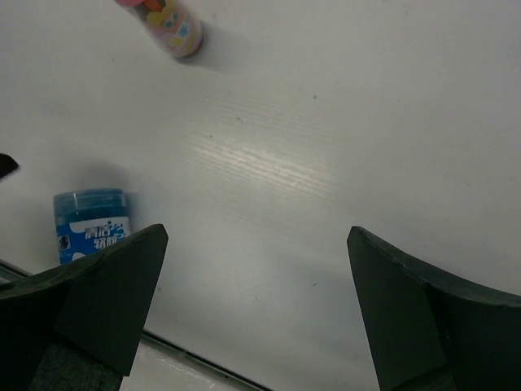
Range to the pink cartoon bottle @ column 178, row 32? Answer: 29.6 cm
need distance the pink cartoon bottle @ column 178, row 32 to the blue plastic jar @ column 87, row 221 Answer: 19.4 cm
